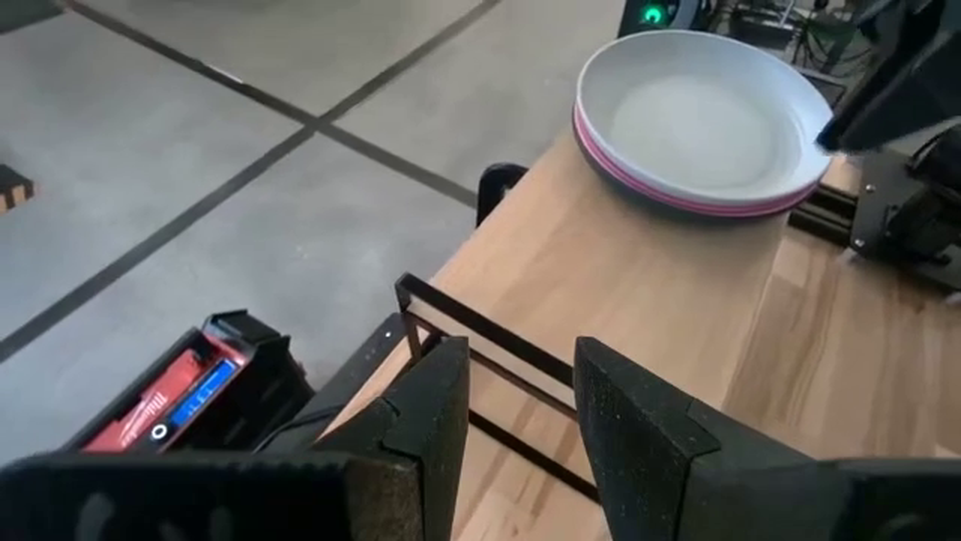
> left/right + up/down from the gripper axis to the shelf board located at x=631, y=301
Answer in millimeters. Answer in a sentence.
It's 88 mm to the right and 73 mm down in the gripper's frame.
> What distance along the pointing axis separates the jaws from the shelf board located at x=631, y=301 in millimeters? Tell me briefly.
204 mm along the approach axis.
